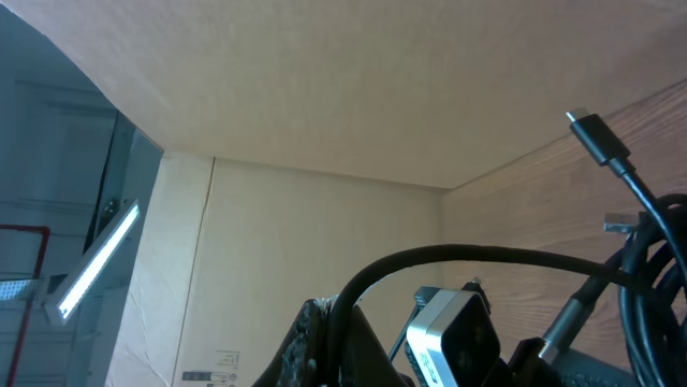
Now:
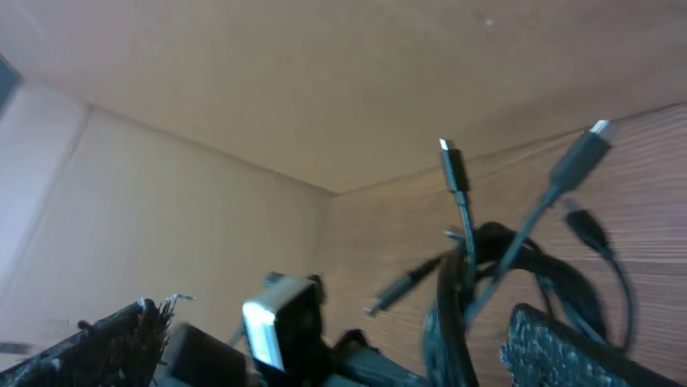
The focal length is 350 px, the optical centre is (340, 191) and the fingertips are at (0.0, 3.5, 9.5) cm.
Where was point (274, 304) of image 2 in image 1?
[437, 326]
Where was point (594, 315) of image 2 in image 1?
out of view
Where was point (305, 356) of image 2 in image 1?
[484, 380]
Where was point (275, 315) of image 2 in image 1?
[441, 338]
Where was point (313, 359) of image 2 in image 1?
[493, 379]
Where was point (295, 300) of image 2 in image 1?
[460, 317]
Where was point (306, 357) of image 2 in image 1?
[485, 381]
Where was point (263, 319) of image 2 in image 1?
[428, 344]
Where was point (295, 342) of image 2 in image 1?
[471, 367]
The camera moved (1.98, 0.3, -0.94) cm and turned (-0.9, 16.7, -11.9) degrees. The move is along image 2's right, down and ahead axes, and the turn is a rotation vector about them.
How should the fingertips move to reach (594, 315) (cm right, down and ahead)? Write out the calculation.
Match in image 1: out of view, so can't triangulate
Estimated depth ≈ 18.8 cm
Right of the camera ≈ 13.8 cm
Down from the camera ≈ 6.8 cm
Offset = (right, down, depth) - fingertips = (13.8, 6.8, 18.8) - (0.0, 3.5, 9.5) = (13.8, 3.3, 9.3) cm
Between the fingers? no
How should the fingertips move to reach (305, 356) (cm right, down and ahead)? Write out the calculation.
Match in image 1: (484, 380)
Lens distortion: small
Without the rotation = (484, 380) rotated by (0.9, -16.7, 11.9) degrees = (337, 376)
Disparity in x = 337 - 305 = 32 px
Pixels from centre = 337 - 340 = -3 px
Depth = (focal length × move right - pixels from centre × move ahead) / disparity = (350 × 1.98 - (-3) × (-0.94)) / 32 = (693 - 2.82) / 32 = 690.18 / 32 = 21.6 cm
Right of the camera = (x - centre x) × depth / focal length = (305 - 340) × 21.6 / 350 = -2.2 cm
Down from the camera = (y - centre y) × depth / focal length = (356 - 191) × 21.6 / 350 = 10.2 cm
Offset = (right, down, depth) - fingertips = (-2.2, 10.2, 21.6) - (0.0, 3.5, 9.5) = (-2.2, 6.7, 12.1) cm
Between the fingers? no
